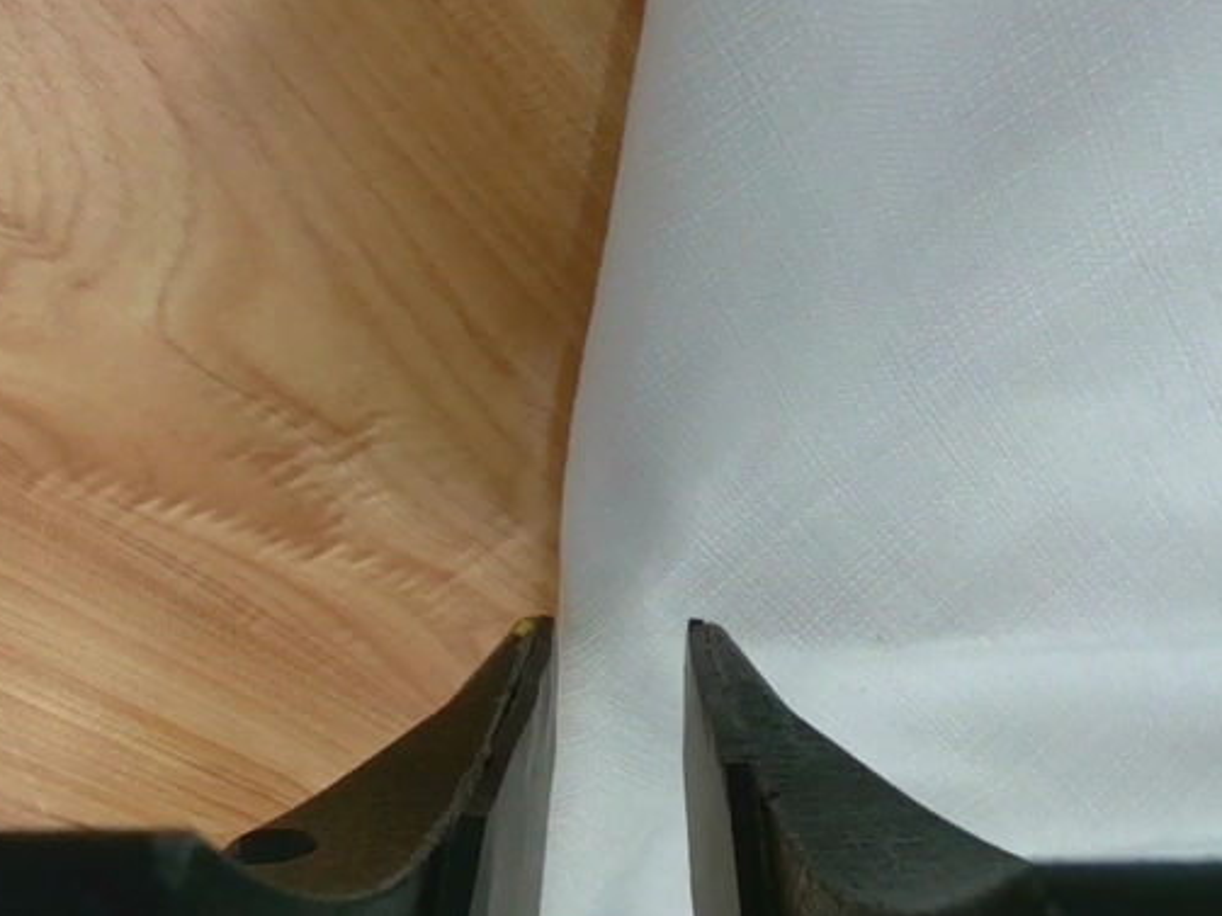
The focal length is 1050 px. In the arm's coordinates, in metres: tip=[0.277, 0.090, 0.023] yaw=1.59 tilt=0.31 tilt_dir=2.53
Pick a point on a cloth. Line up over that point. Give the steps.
Cloth: at (1109, 414)
Going straight down, the gripper lands at: (594, 547)
Error right in the image ~ 0.082 m
Error up in the image ~ 0.018 m
Image right, in the arm's axes = (cos(yaw), sin(yaw)) = (cos(1.59), sin(1.59)) = (-0.019, 1.000)
Image up, in the arm's axes = (-sin(yaw), cos(yaw)) = (-1.000, -0.019)
Move = error right * image right + error up * image up = 0.082 * (-0.019, 1.000) + 0.018 * (-1.000, -0.019) = (-0.020, 0.082) m
Target = tip + move = (0.277, 0.090) + (-0.020, 0.082) = (0.257, 0.172) m
Distance to move = sqrt((-0.020)**2 + 0.082**2) = 0.084 m
Already lined up (within 0.02 m)? 0.084 >= 0.02, so no
